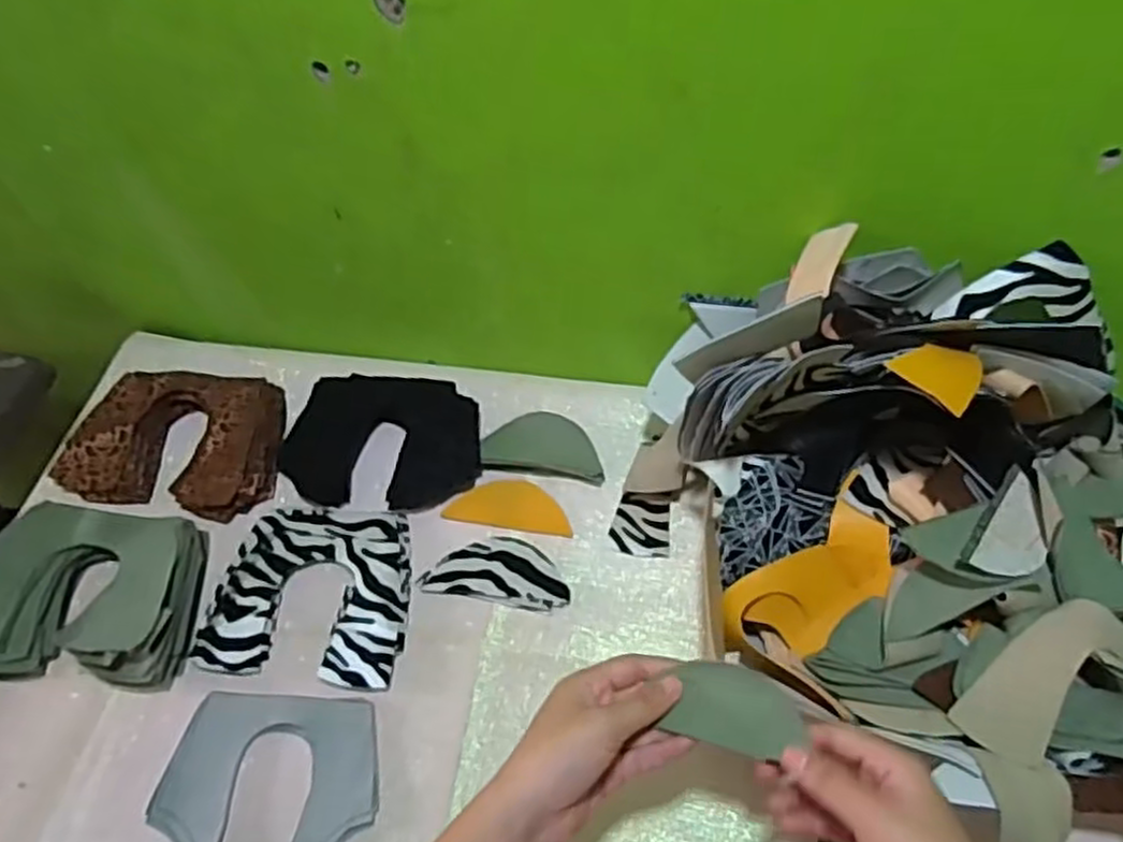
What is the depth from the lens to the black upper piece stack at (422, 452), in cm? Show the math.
Edge pixels: (280, 449), (481, 463)
Real span across the view ≈ 18.0 cm
Span in pixels = √((481 − 280)² + (463 − 449)²) = 201 px
Focal length ≈ 800 px
Depth = focal length × real span / span in pixels = 800 × 18.0 / 201 = 71.6 cm
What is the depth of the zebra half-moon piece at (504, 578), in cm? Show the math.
Edge pixels: (423, 574), (571, 600)
Real span across the view ≈ 12.3 cm
Span in pixels = √((571 − 423)² + (600 − 574)²) = 150 px
Depth = focal length × real span / span in pixels = 800 × 12.3 / 150 = 65.6 cm
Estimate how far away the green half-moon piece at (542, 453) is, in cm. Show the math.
Edge pixels: (480, 448), (602, 467)
Real span across the view ≈ 10.9 cm
Span in pixels = √((602 − 480)² + (467 − 448)²) = 123 px
Depth = focal length × real span / span in pixels = 800 × 10.9 / 123 = 70.9 cm
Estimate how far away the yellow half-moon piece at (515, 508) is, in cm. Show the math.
Edge pixels: (442, 508), (572, 529)
Real span across the view ≈ 11.3 cm
Span in pixels = √((572 − 442)² + (529 − 508)²) = 132 px
Depth = focal length × real span / span in pixels = 800 × 11.3 / 132 = 68.5 cm
